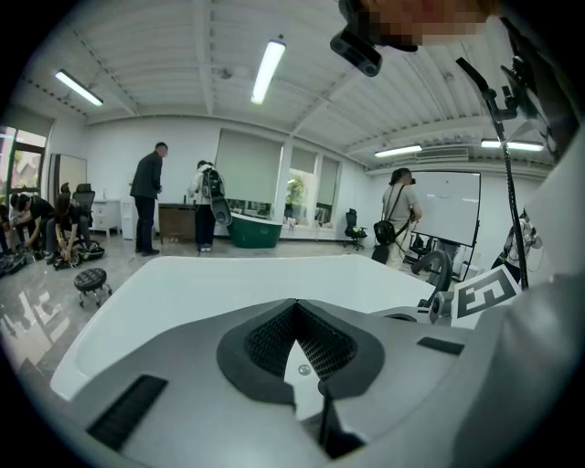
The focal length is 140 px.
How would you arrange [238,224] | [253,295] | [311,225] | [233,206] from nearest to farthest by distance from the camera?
[253,295] < [238,224] < [233,206] < [311,225]

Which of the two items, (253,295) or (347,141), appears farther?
(347,141)

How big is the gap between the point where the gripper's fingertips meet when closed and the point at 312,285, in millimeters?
857

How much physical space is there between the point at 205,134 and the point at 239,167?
1.12 meters

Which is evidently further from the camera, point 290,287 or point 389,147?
point 389,147

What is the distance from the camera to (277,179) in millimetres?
3456

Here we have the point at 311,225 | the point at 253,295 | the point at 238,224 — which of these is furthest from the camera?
the point at 311,225

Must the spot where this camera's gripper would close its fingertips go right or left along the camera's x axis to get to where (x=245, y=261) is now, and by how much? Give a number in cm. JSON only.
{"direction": "left", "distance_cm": 28.4}

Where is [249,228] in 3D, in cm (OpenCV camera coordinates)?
(-88.7, -7.2, 259.2)

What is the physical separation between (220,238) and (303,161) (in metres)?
2.92

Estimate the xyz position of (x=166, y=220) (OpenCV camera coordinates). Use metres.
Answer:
(-2.385, -0.223, 2.027)

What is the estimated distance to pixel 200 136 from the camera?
237.8 cm

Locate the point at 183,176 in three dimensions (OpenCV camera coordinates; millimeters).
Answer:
(-2472, -1238, 2449)

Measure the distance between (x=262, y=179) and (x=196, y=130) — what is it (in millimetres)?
1994

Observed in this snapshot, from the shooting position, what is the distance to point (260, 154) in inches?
122.78

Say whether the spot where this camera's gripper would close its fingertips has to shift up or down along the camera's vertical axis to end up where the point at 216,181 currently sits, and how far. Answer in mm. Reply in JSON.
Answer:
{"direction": "up", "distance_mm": 844}

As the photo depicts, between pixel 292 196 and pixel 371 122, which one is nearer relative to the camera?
pixel 371 122

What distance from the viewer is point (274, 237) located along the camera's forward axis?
9.540ft

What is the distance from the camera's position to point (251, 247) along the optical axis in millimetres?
2741

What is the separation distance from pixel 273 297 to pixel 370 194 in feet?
16.79

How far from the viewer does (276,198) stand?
3513 millimetres

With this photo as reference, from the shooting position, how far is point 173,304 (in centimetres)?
53.7

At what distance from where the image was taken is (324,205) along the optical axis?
4176 mm

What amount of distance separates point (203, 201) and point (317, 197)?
3006mm

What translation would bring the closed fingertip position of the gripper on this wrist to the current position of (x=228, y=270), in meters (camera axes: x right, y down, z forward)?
(-0.362, 0.148, 0.577)

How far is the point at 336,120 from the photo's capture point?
2431mm

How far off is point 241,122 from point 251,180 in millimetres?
1450
